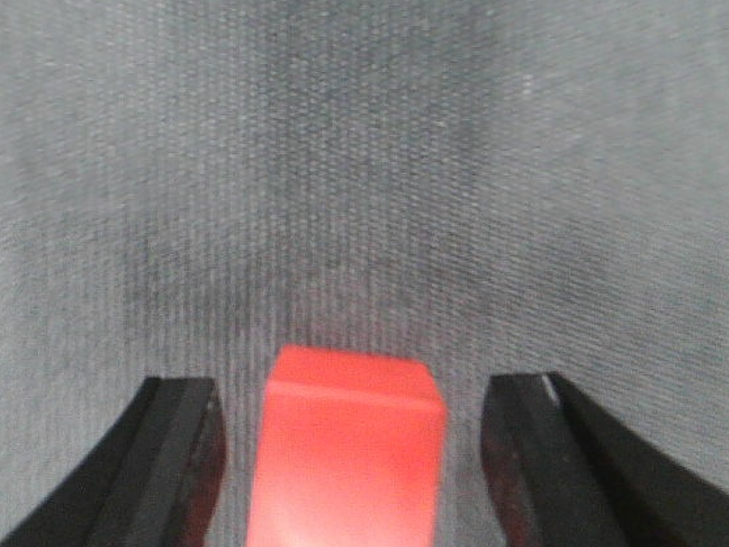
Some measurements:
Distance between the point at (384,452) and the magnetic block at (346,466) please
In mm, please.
8
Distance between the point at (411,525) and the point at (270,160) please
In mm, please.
92
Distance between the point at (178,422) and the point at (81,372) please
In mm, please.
80
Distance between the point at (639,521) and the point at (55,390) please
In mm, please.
139
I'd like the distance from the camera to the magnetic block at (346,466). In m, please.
0.121
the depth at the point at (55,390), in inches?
6.4
